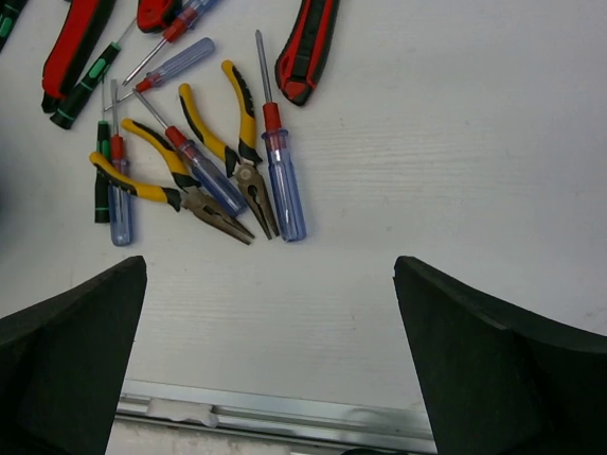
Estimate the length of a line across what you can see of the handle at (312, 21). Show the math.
Actual size ≈ 3.1 cm
Edge pixels: (298, 17), (333, 29)
Size in pixels = sqrt((333 - 298)^2 + (29 - 17)^2) = 37 px
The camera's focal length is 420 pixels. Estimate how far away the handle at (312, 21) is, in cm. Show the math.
Distance = focal length * actual size / size in pixels = 420 * 3.1 / 37 = 35.2 cm
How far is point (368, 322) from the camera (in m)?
0.34
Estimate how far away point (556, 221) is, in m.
0.32
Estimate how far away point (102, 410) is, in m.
0.11
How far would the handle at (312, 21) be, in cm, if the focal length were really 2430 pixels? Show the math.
Distance = focal length * actual size / size in pixels = 2430 * 3.1 / 37 = 203.6 cm
